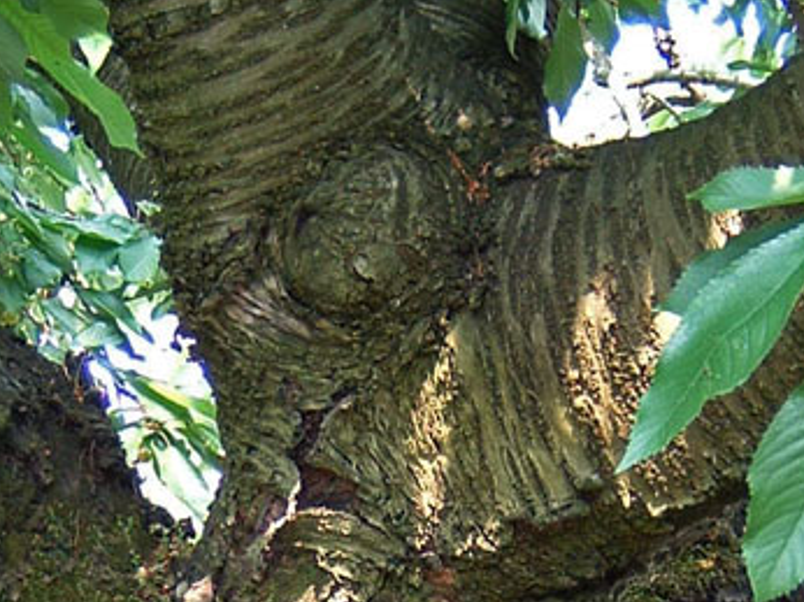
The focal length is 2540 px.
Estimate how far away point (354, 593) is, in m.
1.507
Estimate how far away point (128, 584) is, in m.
1.688
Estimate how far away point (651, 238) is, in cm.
145.3
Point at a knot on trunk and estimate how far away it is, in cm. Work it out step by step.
Pixel: (375, 235)
Endpoints: (291, 291), (456, 182)
Size in pixels = √((456 - 291)² + (291 - 182)²) = 198 px
Physical size ≈ 11.7 cm
Depth = focal length × physical size / size in pixels = 2540 × 11.7 / 198 = 150.1 cm
